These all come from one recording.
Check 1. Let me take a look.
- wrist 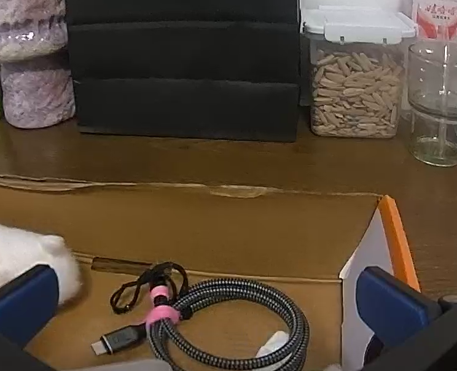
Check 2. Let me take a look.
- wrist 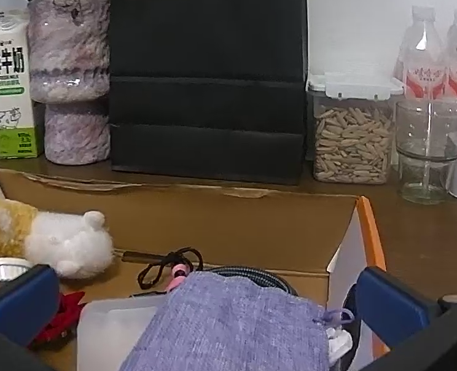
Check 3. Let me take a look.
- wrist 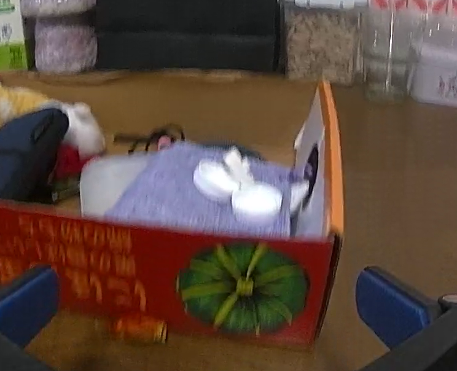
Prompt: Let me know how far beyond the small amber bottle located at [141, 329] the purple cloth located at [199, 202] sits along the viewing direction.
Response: 4.5 cm.

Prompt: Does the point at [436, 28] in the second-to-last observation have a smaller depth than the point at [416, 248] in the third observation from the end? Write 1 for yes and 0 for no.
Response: 0

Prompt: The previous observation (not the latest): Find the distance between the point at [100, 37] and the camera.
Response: 59.2 cm.

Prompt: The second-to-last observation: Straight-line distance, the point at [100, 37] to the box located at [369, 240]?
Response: 47.9 cm.

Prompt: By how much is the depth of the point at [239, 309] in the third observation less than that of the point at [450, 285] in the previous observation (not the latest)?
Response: 13.0 cm.

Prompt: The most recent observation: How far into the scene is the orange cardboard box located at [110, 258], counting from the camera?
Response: 20.6 cm.

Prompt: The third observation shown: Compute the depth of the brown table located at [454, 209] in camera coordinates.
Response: 33.5 cm.

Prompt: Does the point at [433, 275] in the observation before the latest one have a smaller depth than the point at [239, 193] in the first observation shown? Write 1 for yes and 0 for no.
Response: 0

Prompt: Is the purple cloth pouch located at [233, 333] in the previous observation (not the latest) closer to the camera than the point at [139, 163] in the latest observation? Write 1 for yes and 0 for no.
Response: 1

